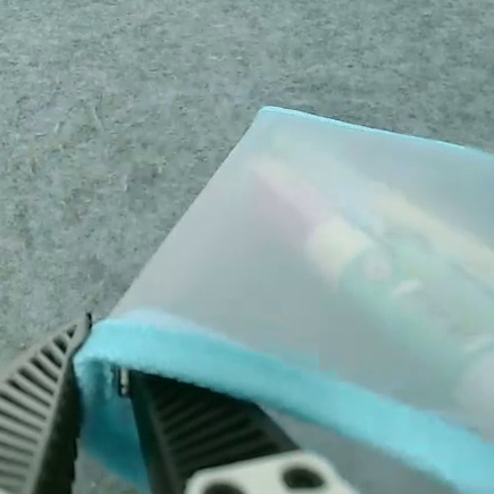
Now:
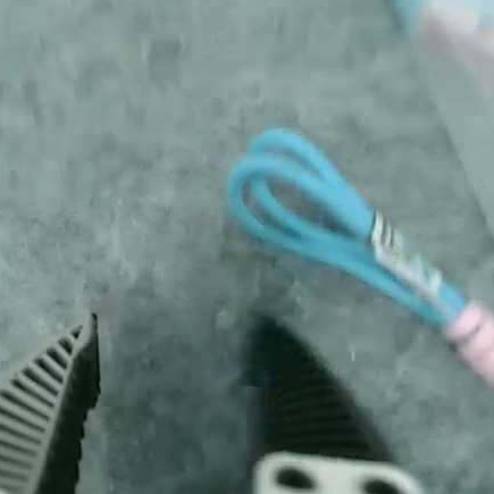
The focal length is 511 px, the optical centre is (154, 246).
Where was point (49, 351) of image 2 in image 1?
on the gripper
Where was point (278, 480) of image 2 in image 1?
on the gripper
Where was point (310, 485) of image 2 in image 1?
on the gripper
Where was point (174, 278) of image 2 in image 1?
hidden
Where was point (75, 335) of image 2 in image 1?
on the gripper
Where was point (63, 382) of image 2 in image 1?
on the gripper
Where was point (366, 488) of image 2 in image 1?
on the gripper
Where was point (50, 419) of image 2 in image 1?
on the gripper
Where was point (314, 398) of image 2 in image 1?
on the gripper
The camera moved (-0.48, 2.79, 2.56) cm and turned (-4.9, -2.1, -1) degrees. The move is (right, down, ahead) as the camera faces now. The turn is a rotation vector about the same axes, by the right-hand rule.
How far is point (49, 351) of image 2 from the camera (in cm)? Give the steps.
Same point in image 1: it moves with the camera, so can't triangulate
Estimated depth ≈ 11.2 cm
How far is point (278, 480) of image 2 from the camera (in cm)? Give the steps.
Same point in image 1: it moves with the camera, so can't triangulate
Estimated depth ≈ 7.3 cm
